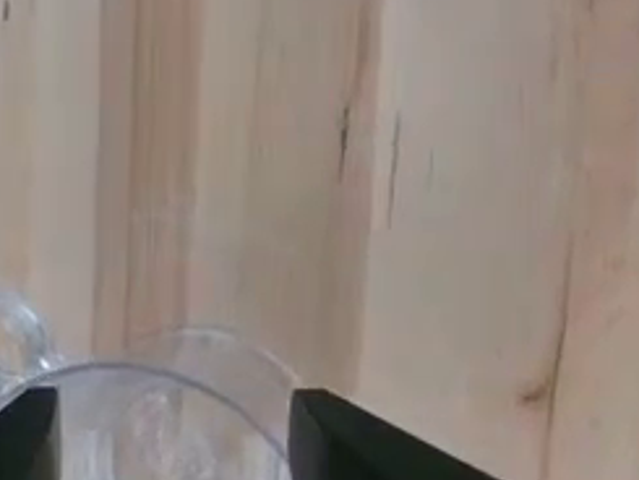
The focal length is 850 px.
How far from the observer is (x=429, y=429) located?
21.9 cm

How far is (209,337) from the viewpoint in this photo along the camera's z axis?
22.0 centimetres

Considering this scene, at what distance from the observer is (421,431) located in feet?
0.720

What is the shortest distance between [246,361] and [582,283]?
8.1 cm

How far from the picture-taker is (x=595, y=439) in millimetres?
218

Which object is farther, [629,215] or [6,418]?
[629,215]

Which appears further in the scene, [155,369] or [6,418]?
[155,369]

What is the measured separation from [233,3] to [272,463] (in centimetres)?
11.8

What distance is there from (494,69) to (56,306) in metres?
0.124

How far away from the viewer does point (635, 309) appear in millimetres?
218

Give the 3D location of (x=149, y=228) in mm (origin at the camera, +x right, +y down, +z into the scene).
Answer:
(-44, -3, 220)

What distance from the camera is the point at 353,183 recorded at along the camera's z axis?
0.219m

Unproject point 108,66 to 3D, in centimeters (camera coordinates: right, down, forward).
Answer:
(-5.5, -4.6, 22.0)

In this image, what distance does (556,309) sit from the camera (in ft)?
0.716

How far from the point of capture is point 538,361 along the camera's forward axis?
0.717 ft

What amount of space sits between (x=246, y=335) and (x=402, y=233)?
46 millimetres

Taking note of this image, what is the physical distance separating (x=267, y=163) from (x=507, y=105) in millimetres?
57

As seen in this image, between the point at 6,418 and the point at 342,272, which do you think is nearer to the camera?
the point at 6,418

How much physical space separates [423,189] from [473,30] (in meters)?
0.039

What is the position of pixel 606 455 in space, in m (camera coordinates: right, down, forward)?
(0.065, 0.051, 0.218)

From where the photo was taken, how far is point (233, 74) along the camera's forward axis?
220mm
